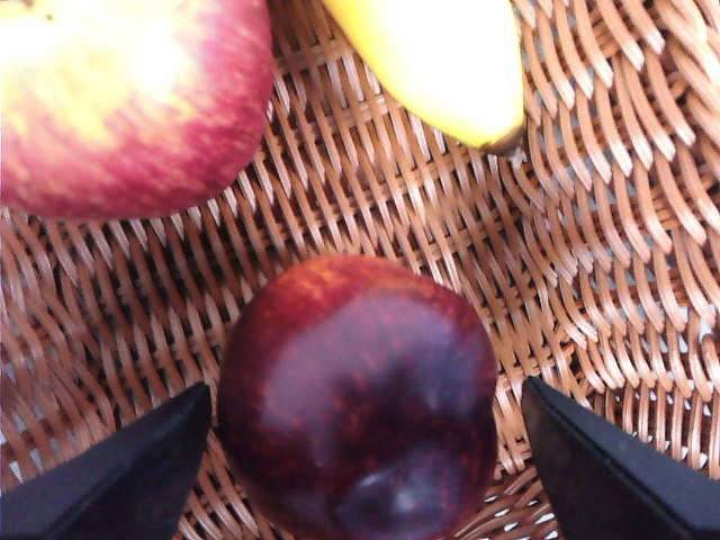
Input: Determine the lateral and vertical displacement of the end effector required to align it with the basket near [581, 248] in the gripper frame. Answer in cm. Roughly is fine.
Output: right by 6 cm, then up by 3 cm
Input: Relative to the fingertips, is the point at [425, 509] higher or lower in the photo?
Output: lower
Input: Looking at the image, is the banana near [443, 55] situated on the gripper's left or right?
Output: right
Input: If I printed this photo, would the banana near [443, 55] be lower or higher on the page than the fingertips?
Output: higher
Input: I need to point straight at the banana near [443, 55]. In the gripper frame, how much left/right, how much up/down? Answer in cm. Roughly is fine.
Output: right by 2 cm, then up by 8 cm
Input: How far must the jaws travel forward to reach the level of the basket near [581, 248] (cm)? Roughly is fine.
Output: ~3 cm
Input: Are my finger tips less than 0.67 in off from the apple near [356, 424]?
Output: no
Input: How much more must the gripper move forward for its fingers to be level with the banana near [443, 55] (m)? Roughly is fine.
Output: ~0.02 m
